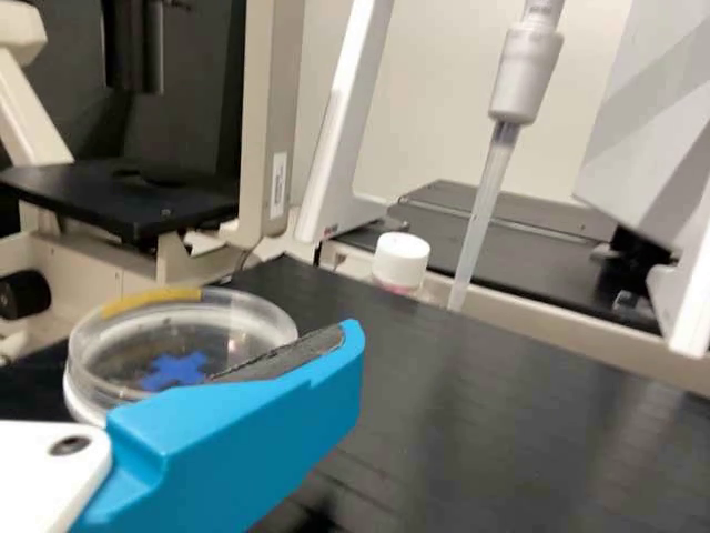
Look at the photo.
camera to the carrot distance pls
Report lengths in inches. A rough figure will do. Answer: I can't tell, because I don't see any carrot.
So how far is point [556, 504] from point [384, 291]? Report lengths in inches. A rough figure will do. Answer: 8 inches
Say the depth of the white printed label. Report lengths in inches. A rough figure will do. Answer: 17 inches
